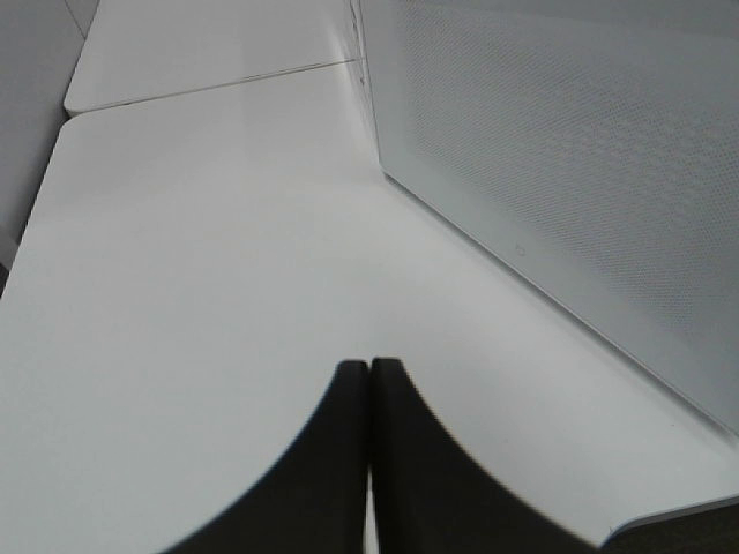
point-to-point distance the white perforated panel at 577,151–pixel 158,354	0.33 m.
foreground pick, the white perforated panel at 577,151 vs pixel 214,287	The white perforated panel at 577,151.
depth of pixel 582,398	0.37 m.
